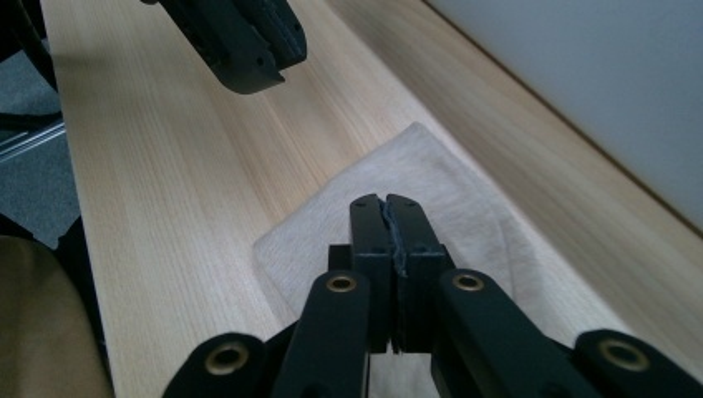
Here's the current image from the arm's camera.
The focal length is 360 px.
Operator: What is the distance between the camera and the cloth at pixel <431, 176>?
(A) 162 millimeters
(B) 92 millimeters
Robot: (A)
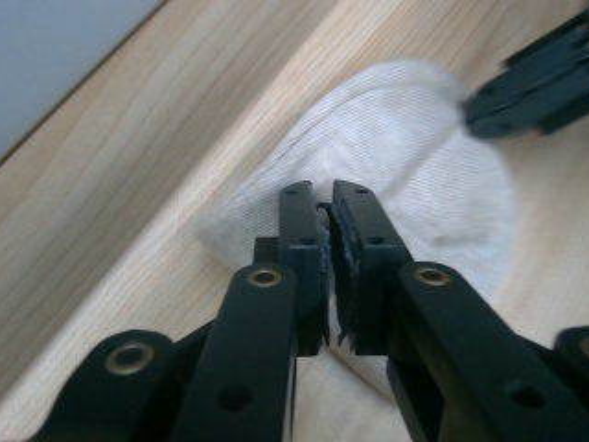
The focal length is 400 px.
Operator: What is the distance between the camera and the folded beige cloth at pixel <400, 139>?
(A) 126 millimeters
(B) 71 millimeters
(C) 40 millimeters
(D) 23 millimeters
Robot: (A)
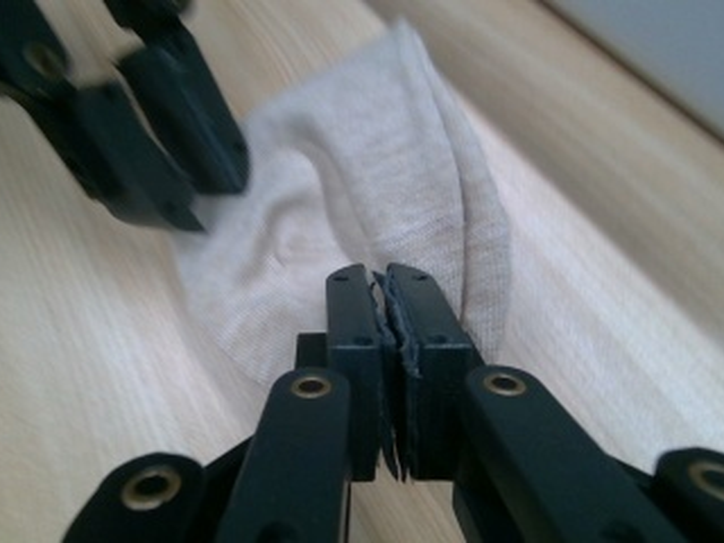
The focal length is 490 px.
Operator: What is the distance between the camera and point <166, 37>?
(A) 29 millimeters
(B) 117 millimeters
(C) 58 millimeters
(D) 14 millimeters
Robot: (B)
